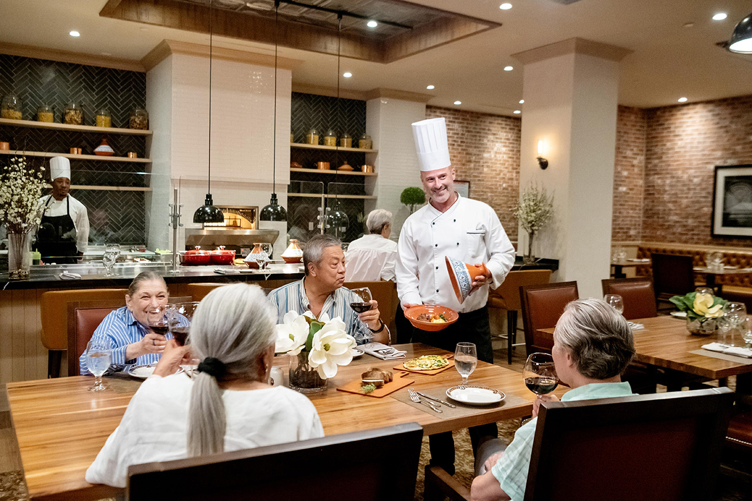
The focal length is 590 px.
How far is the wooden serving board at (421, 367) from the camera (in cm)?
241.2
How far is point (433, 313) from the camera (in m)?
2.693
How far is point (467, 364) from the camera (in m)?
2.088
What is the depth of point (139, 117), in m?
7.488
